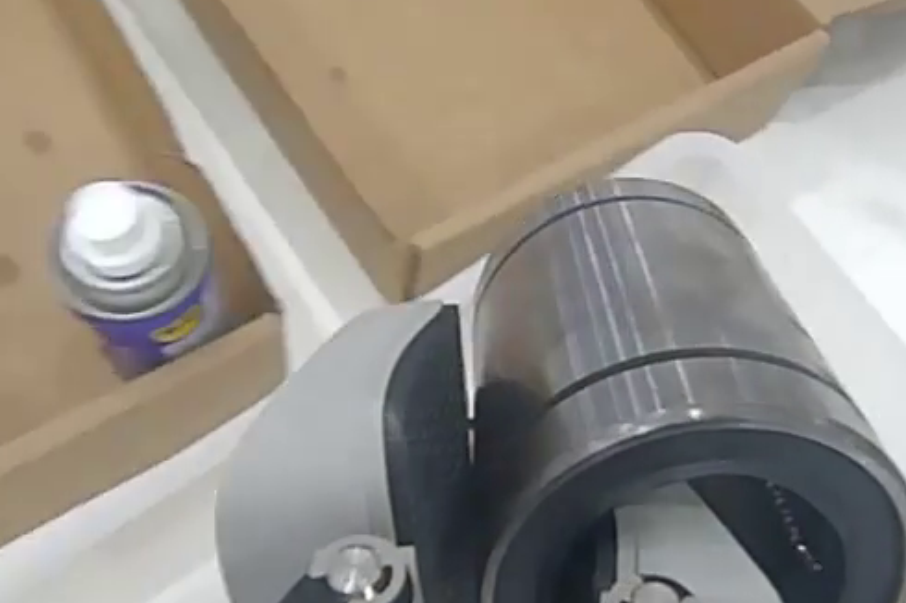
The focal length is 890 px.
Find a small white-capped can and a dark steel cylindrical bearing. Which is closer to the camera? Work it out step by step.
Small white-capped can: at (134, 250), depth ≈ 23.7 cm
Dark steel cylindrical bearing: at (644, 359), depth ≈ 11.2 cm
Depths: 11.2 < 23.7
Closer to the camera: dark steel cylindrical bearing
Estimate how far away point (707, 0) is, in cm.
41.1
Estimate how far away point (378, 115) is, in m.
0.39
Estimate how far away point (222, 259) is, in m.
0.30
